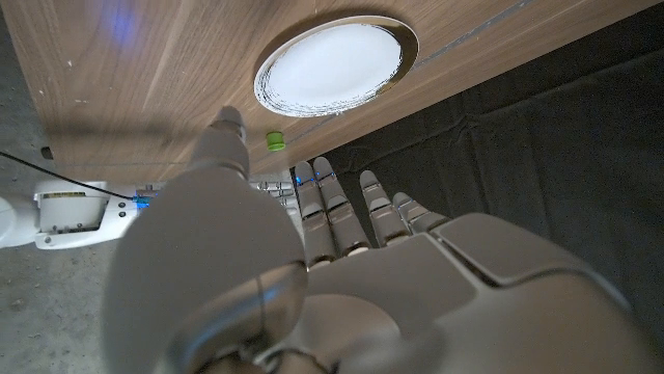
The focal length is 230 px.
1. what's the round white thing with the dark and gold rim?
A plate
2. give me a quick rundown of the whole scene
A robot hand with grey fingers is held in front of a wood-grain tabletop with a white, dark-rimmed plate and a small green object on it. Another white robotic arm or hand is visible at the left, near a thin black cable. There's dark fabric on the right and a grey floor at the lower left.
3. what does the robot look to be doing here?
Reaching toward items on a table
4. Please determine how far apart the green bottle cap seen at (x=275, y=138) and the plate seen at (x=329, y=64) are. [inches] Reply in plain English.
The 3D distance between the green bottle cap seen at (x=275, y=138) and the plate seen at (x=329, y=64) comes to 10.7 inches.
